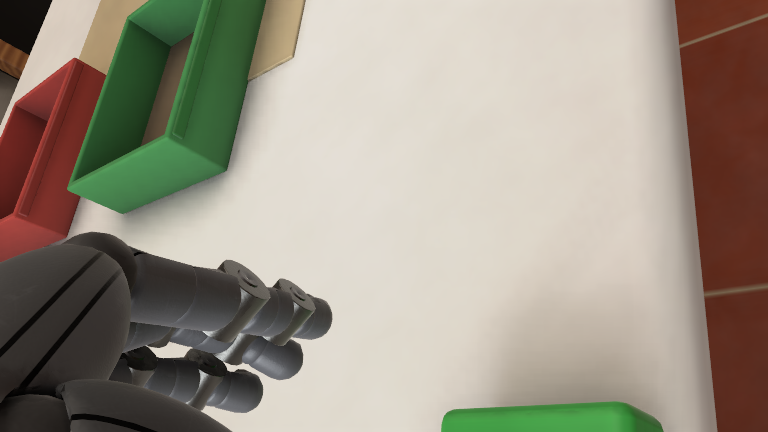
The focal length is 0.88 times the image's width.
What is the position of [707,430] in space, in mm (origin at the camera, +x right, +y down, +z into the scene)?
(95, 63, 201)

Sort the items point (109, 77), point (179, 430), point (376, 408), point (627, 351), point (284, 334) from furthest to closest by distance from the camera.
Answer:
point (109, 77), point (376, 408), point (627, 351), point (284, 334), point (179, 430)

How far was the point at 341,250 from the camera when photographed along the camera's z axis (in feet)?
1.066

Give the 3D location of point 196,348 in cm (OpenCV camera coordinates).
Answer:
(-4.7, 3.3, 17.1)

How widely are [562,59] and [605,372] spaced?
0.131 metres

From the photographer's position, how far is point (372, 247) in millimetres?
311

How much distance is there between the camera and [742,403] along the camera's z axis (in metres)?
0.891

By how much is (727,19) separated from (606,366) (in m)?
1.108

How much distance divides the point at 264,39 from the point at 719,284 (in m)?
0.783

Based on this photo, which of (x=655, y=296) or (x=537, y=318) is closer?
(x=655, y=296)

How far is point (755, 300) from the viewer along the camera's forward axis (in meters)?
0.930

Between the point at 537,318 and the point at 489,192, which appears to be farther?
the point at 489,192

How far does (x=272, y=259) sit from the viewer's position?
360 millimetres

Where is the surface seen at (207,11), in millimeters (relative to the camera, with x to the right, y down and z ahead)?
(-115, -133, 444)

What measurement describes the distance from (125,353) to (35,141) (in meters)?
0.619

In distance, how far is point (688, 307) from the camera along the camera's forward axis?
21.5cm

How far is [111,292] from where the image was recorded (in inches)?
3.95

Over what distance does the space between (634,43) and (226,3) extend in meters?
0.294

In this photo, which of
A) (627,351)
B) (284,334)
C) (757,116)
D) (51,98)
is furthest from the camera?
(757,116)

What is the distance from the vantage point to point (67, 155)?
0.583m

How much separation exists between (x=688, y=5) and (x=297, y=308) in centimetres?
123.2

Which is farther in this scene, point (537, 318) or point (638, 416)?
point (537, 318)

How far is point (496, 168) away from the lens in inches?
11.02
